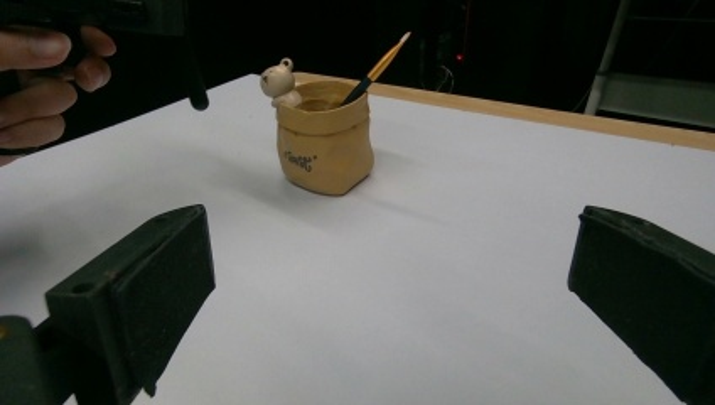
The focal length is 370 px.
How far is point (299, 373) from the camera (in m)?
0.184
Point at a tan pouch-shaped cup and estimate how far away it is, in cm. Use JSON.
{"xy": [326, 156], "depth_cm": 28.8}
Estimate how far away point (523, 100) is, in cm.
158.8
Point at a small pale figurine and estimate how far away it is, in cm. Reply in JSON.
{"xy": [277, 78], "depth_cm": 27.8}
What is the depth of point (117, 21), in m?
0.202
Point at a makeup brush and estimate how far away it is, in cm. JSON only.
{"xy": [383, 63], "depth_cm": 27.5}
